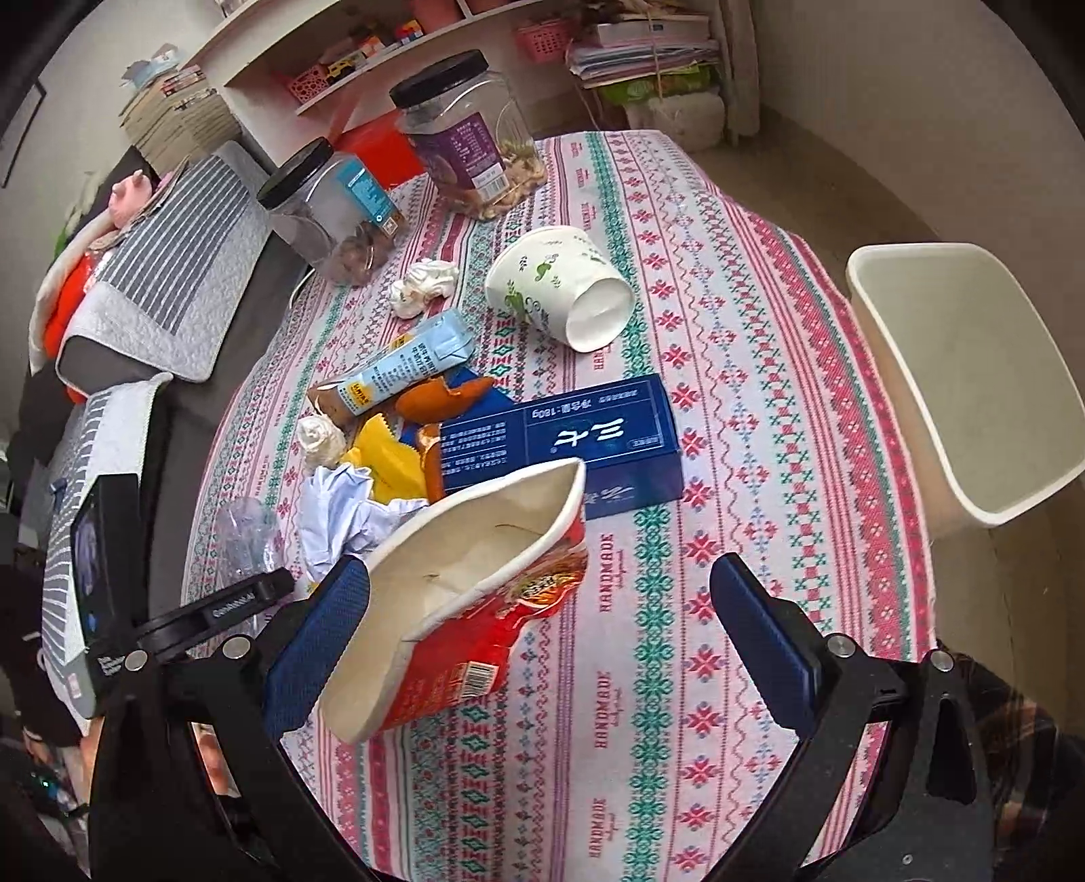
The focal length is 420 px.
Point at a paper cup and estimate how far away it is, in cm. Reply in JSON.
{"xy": [563, 289], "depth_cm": 22.8}
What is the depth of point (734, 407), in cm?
21.8
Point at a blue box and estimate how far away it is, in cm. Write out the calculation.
Pixel: (563, 442)
Edges: (444, 484), (676, 434)
Span in the image = √((676 − 444)² + (484 − 434)²) = 237 px
True span ≈ 10.6 cm
Distance from the camera = focal length × true span / span in the image = 420 × 10.6 / 237 = 18.8 cm
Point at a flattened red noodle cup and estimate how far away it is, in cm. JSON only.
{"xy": [468, 604], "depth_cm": 13.0}
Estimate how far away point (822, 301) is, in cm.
22.5
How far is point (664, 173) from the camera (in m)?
0.319
